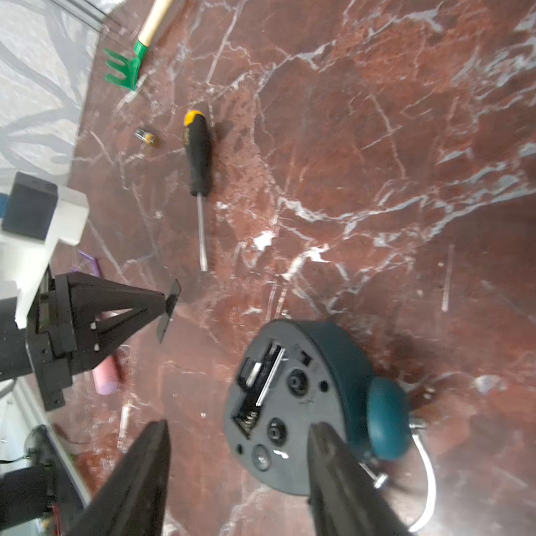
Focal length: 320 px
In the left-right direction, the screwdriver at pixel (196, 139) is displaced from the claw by 4.3 centimetres to the left.
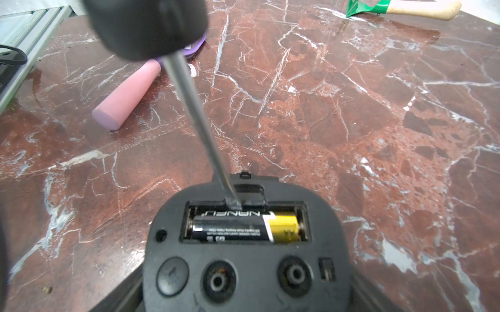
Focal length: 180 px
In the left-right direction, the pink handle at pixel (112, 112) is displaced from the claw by 13.5 centimetres to the left.
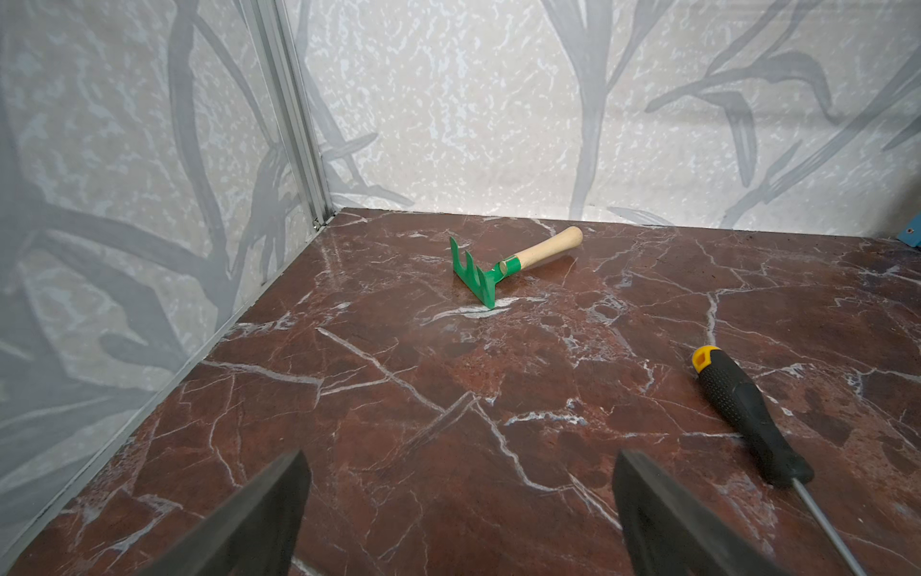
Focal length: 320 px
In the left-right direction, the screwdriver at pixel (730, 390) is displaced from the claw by 17.7 centimetres to the right.
